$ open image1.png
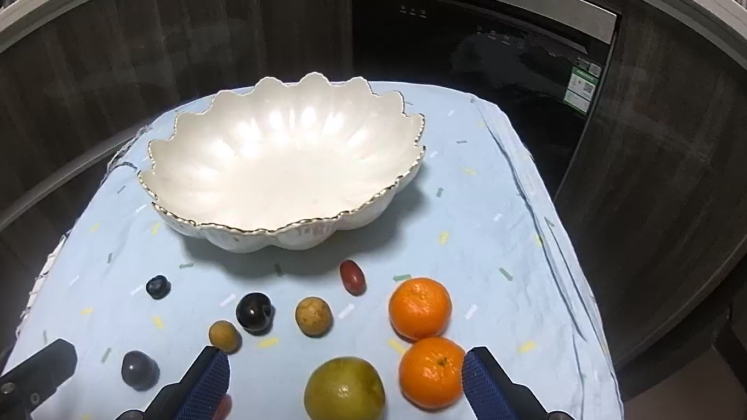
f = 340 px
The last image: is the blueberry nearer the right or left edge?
left
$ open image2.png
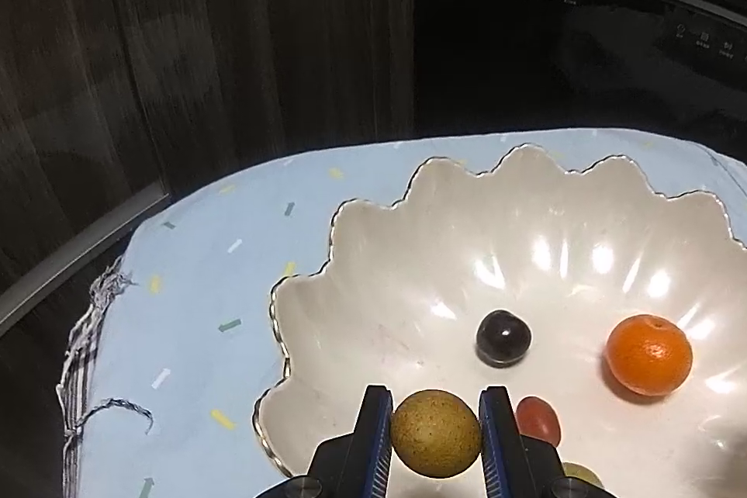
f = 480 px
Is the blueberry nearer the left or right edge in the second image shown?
right
